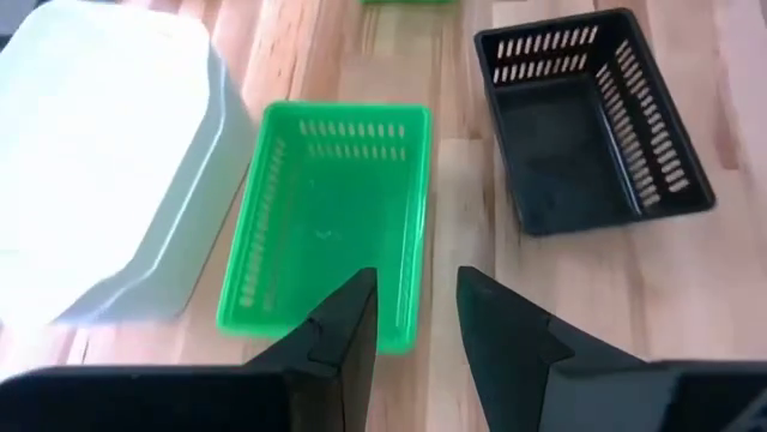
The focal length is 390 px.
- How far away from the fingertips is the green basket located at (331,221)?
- 197 mm
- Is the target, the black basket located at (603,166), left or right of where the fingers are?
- right
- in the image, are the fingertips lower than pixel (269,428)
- no
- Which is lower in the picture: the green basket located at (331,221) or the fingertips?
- the fingertips
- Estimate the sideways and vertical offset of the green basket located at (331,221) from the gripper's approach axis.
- left: 53 mm, down: 48 mm
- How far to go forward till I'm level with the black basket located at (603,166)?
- 195 mm
